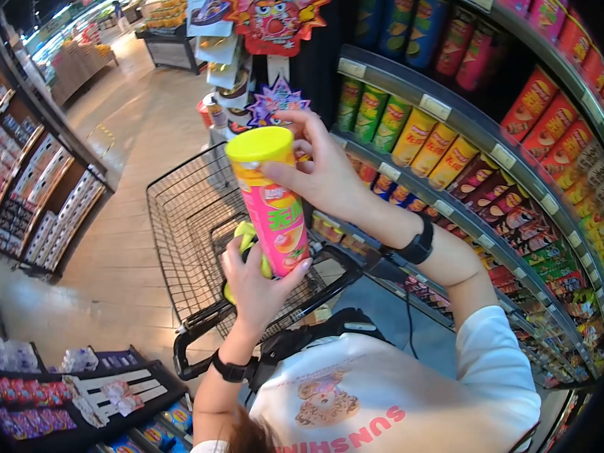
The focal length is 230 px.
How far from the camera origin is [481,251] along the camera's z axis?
65.6cm

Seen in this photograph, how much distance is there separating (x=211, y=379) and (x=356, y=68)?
67.4 cm

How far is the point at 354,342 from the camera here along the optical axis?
0.358m

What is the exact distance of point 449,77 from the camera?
40.4cm

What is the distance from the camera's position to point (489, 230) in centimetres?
55.5

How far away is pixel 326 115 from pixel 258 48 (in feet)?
0.975

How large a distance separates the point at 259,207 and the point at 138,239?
1.983 meters

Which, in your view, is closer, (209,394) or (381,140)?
(209,394)

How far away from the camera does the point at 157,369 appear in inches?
41.64

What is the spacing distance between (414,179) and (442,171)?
0.103 m

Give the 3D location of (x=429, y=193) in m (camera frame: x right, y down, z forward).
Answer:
(0.394, -0.095, 0.629)

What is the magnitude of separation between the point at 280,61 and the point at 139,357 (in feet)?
5.581

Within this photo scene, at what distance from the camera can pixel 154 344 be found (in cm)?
131.7

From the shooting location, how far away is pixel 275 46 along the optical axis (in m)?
0.356

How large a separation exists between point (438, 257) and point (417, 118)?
38.7cm

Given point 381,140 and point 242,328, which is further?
point 381,140

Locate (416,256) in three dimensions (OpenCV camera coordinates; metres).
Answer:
(0.141, 0.038, 0.260)

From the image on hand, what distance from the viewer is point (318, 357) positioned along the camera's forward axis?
35.9 cm

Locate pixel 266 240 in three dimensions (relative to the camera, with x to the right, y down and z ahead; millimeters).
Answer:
(-44, 18, 289)

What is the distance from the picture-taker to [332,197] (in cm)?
22.4
